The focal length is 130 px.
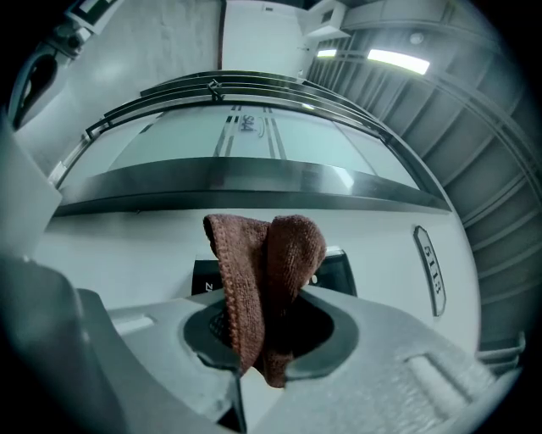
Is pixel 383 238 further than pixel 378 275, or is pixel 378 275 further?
pixel 383 238

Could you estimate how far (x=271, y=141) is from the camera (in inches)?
16.64

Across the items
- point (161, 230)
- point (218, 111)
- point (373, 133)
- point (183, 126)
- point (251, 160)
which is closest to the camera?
point (161, 230)

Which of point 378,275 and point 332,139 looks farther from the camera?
point 332,139

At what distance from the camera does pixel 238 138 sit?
15.81 inches

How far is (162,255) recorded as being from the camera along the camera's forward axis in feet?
0.427

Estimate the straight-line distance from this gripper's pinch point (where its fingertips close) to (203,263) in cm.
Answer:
6.0

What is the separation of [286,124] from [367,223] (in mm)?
577

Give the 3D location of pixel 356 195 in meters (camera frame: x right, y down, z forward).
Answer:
(0.150, -0.036, 0.203)

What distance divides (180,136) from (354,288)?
0.639 metres

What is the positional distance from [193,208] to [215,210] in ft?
0.113

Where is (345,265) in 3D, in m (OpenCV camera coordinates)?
(0.090, 0.060, 0.137)

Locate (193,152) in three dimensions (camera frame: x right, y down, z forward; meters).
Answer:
(-0.236, -0.192, 0.328)

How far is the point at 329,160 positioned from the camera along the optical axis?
422 mm

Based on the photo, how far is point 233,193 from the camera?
165mm

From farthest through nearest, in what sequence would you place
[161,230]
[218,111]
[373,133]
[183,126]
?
[373,133]
[218,111]
[183,126]
[161,230]

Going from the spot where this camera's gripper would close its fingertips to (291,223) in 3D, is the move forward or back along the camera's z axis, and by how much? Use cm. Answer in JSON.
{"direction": "back", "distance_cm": 2.1}

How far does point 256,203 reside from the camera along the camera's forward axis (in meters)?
0.184

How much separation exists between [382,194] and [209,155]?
451mm

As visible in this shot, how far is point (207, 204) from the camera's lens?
17.1 centimetres

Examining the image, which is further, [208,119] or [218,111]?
[218,111]

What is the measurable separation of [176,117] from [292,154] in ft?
2.175

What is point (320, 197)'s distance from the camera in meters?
0.192

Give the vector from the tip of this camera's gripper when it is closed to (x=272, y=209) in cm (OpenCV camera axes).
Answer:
(0.8, -6.2, 8.8)

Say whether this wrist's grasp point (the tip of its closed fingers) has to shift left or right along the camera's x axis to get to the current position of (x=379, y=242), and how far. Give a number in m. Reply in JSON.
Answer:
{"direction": "right", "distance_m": 0.215}

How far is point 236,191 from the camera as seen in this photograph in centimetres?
16.3

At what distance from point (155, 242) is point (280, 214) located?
184 millimetres
